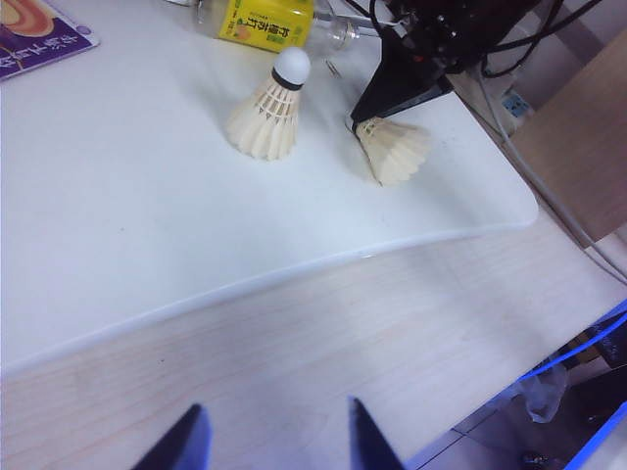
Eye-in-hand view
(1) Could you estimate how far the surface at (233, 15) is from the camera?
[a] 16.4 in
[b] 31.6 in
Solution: a
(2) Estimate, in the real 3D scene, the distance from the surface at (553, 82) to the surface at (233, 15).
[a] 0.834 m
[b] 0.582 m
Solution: b
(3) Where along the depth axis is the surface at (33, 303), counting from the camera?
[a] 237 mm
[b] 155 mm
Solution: a
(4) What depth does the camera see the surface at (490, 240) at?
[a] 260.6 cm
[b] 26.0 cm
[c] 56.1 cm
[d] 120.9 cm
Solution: c
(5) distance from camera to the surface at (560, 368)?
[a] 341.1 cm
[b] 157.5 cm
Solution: b
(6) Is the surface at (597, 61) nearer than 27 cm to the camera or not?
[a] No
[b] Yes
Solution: a
